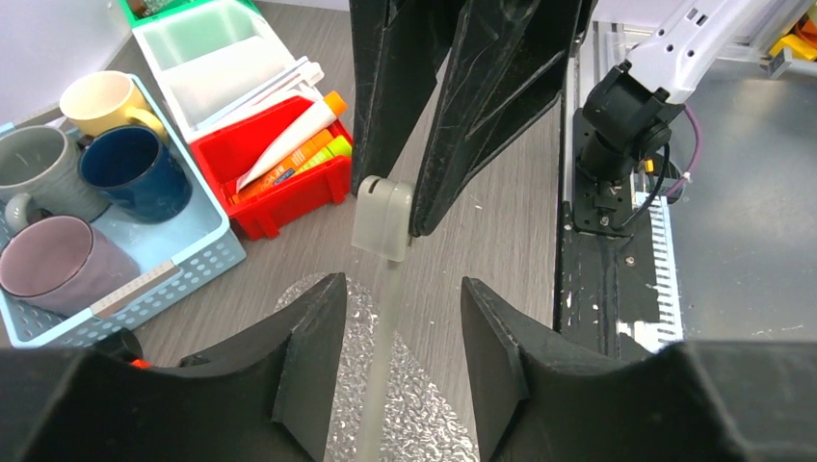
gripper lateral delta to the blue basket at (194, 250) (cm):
left by 20.4
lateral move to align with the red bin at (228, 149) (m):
left by 0.212
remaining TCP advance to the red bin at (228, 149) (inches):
12.5
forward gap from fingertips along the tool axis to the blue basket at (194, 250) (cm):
16.4
